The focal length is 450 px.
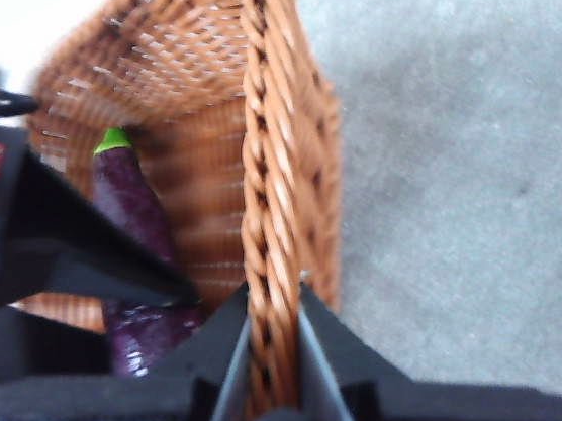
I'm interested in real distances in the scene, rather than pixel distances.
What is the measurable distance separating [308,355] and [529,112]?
0.200 metres

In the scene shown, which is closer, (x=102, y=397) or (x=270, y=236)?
(x=102, y=397)

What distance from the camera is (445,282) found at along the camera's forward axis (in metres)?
0.242

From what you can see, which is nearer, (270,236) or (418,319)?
(270,236)

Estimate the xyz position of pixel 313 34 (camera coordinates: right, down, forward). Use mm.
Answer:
(23, -126, 324)

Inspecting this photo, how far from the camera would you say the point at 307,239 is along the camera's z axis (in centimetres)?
14.6

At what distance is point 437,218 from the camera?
0.251 metres

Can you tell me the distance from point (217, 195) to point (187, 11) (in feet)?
0.290

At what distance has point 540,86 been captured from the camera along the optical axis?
23.7cm

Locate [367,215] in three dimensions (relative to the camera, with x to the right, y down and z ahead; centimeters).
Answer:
(5.2, 0.3, 27.3)

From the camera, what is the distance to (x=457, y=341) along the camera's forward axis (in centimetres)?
23.3

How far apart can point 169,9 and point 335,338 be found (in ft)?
0.516

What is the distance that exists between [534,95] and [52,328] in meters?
0.272

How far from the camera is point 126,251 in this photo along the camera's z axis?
18.8 cm

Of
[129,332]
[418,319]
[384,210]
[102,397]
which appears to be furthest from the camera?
[384,210]

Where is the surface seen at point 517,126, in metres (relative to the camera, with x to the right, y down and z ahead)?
(0.123, -0.044, 0.239)

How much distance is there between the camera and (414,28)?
283 millimetres

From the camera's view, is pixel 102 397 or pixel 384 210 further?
pixel 384 210

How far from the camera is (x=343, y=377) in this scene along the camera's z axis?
82mm

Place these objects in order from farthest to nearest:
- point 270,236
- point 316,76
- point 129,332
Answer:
point 129,332
point 316,76
point 270,236

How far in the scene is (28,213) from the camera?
165 mm

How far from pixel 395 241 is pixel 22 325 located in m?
0.196

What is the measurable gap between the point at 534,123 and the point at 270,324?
0.645 feet
